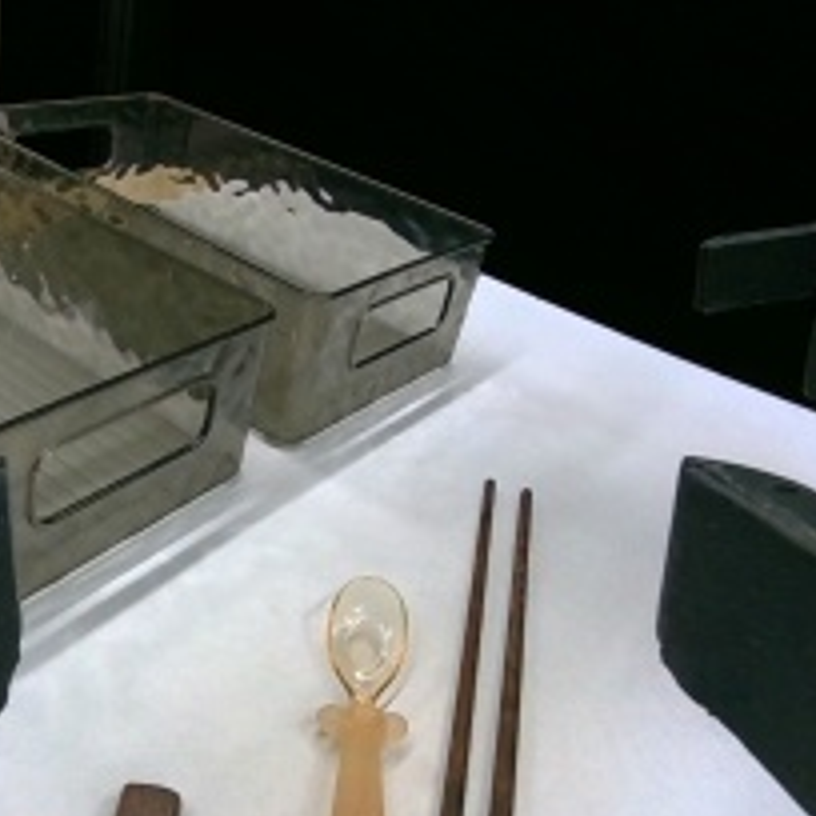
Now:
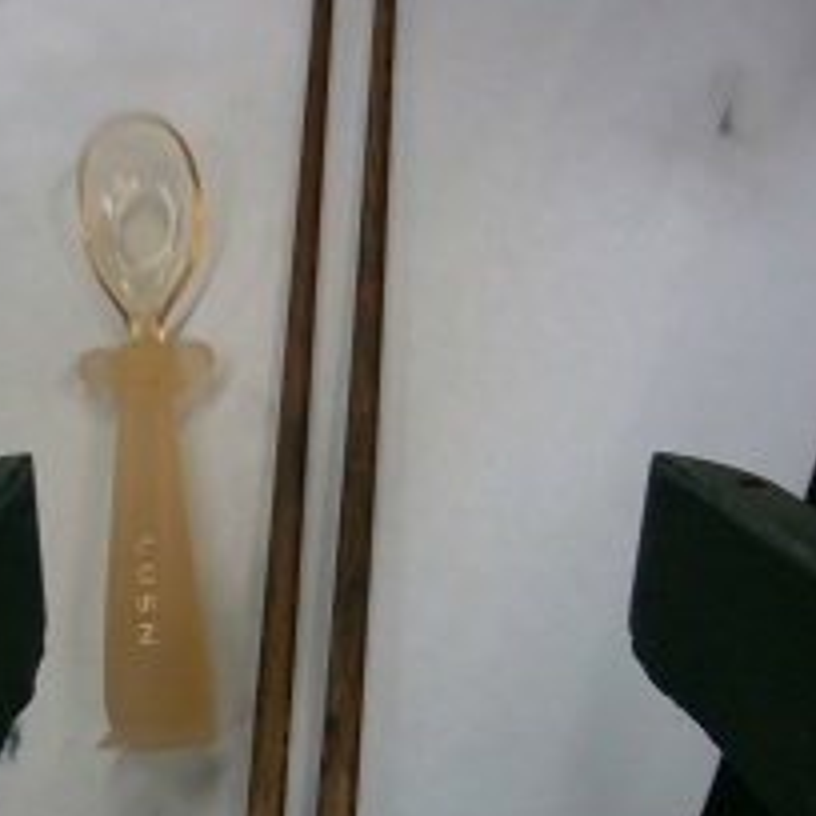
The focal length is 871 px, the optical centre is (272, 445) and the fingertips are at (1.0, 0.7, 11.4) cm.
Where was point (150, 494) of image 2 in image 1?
[365, 792]
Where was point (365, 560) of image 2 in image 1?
out of view
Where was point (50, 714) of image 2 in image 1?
out of view
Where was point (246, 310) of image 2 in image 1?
[423, 714]
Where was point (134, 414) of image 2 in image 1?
[355, 746]
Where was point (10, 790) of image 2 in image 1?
out of view
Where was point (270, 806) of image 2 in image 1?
out of view
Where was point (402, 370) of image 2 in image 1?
[529, 774]
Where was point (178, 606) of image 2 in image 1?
out of view
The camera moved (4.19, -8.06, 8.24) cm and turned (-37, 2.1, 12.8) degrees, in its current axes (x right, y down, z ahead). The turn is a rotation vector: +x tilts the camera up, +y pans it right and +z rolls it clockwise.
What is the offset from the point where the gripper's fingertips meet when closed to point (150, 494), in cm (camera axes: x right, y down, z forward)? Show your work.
Same point in image 1: (365, 792)
Lens distortion: small
Corrected for the turn = (365, 792) rotated by (37, -2.1, -12.8) degrees = (338, 187)
Parallax in y = 187 - 494 = -307 px
Pixels from centre = 187 - 445 = -258 px
Depth = (focal length · move down - pixels from centre · move ahead) / parallax = (871 · (-8.06) - (-258) · 8.24) / (-307) = (-7020.26 - (-2125.92)) / (-307) = -4894.34 / (-307) = 15.9 cm
Right of the camera = (x - centre x) · depth / focal length = (150 - 272) · 15.9 / 871 = -2.2 cm
Down from the camera = (y - centre y) · depth / focal length = (494 - 445) · 15.9 / 871 = 0.9 cm
Offset = (right, down, depth) - fingertips = (-2.2, 0.9, 15.9) - (1.0, 0.7, 11.4) = (-3.2, 0.2, 4.5) cm
Would closing now pinch that exact spot? no
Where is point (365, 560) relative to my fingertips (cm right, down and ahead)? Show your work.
Same point in image 1: out of view, so can't triangulate
Depth by eye ≈ 17.3 cm
Right of the camera = (x - centre x) · depth / focal length = (365 - 272) · 17.3 / 871 = 1.8 cm
Down from the camera = (y - centre y) · depth / focal length = (560 - 445) · 17.3 / 871 = 2.3 cm
Offset = (right, down, depth) - fingertips = (1.8, 2.3, 17.3) - (1.0, 0.7, 11.4) = (0.8, 1.6, 5.9) cm
Would closing now pinch that exact spot? no
